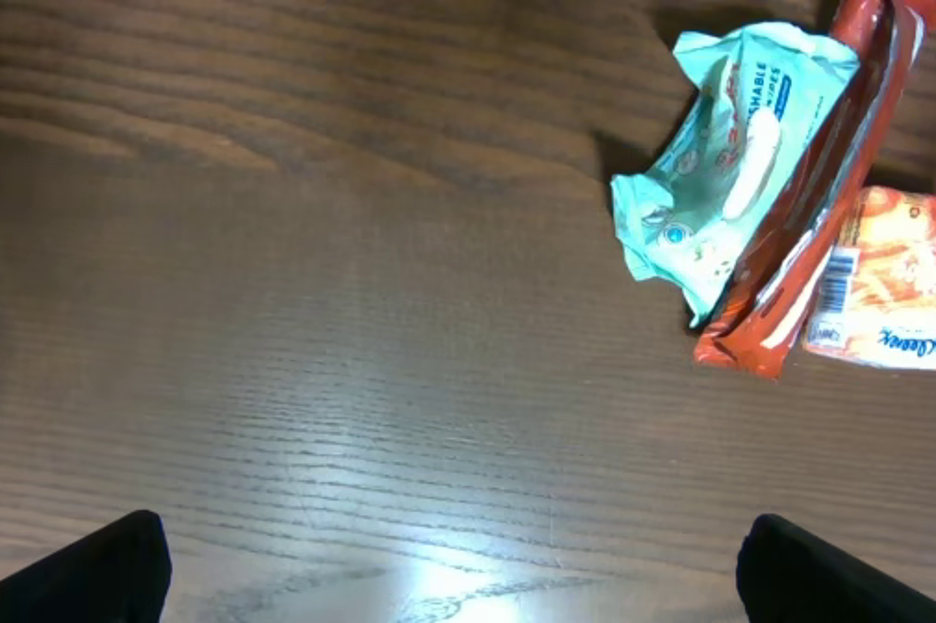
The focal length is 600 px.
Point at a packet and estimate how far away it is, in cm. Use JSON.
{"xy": [896, 271], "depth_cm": 25.0}
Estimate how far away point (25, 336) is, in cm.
27.0
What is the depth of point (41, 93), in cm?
25.7
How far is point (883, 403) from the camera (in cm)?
29.0
